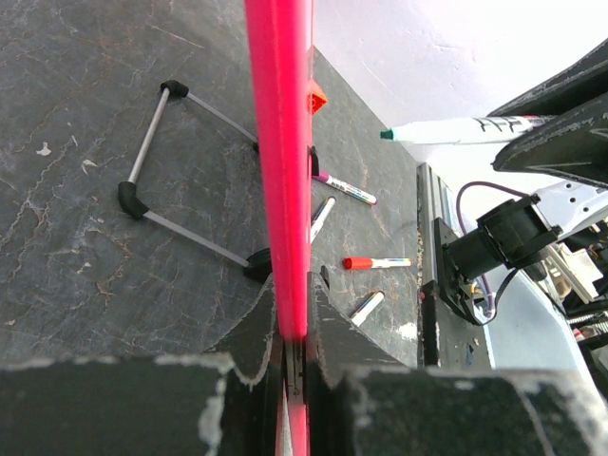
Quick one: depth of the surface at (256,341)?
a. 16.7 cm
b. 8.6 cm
b. 8.6 cm
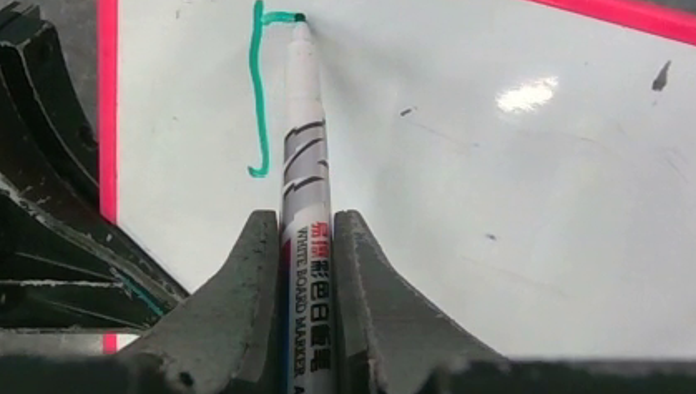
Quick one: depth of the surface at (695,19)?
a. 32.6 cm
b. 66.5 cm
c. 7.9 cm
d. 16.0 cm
d. 16.0 cm
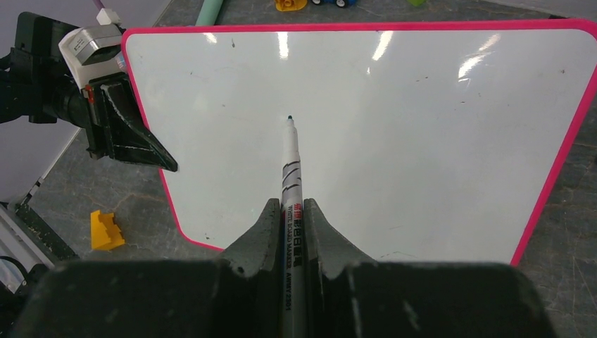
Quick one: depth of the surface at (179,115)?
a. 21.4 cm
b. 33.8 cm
b. 33.8 cm
